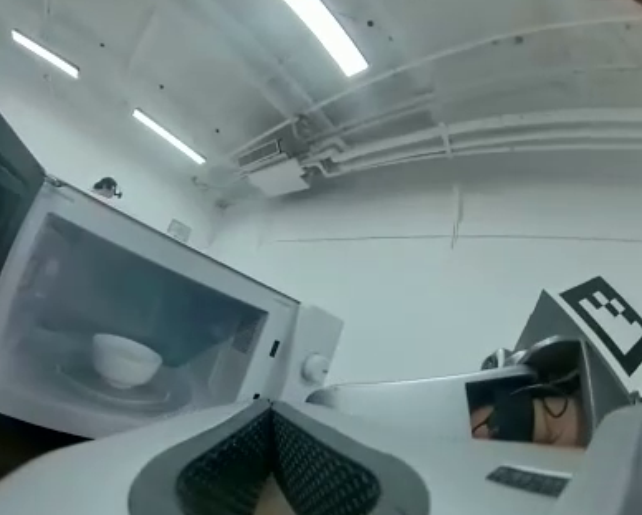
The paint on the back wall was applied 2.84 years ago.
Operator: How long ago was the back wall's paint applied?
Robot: The back wall's paint was applied 2.84 years ago.
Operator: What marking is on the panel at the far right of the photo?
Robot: Black-and-white blocky squares
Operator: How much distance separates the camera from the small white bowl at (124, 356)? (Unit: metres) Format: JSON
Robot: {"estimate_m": 0.22}
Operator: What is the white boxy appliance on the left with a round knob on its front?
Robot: It is a microwave oven.
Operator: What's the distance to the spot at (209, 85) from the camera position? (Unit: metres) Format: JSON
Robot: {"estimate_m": 2.67}
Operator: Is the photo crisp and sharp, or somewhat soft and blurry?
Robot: Somewhat soft and blurry
